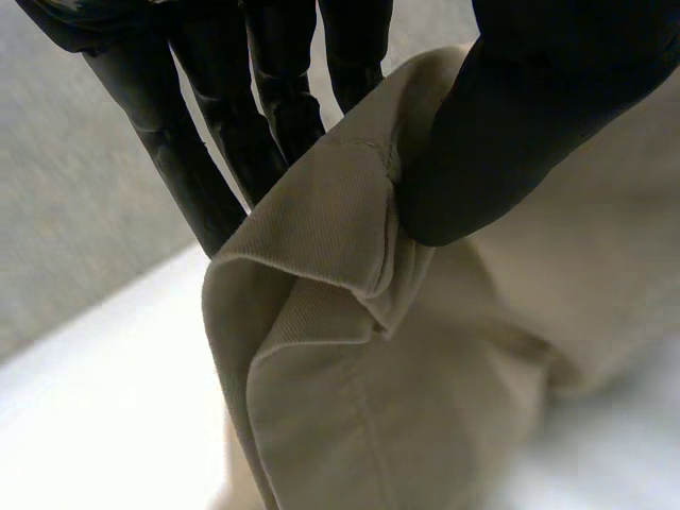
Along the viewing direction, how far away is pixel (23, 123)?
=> Roughly 58.1cm.
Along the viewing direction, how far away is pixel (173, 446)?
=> Roughly 27.8cm.
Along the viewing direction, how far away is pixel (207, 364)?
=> Roughly 32.6cm.
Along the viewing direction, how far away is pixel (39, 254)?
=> Roughly 64.5cm.
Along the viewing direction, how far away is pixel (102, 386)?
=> Roughly 37.1cm.
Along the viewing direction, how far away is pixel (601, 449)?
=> Roughly 17.5cm.
